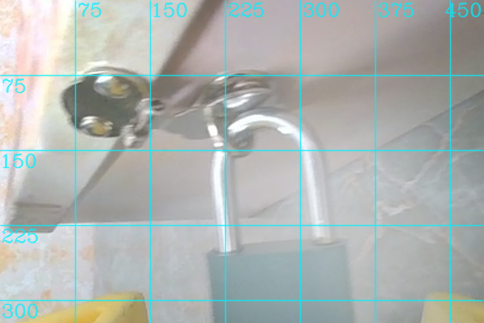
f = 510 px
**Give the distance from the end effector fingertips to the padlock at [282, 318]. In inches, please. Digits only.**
0.5

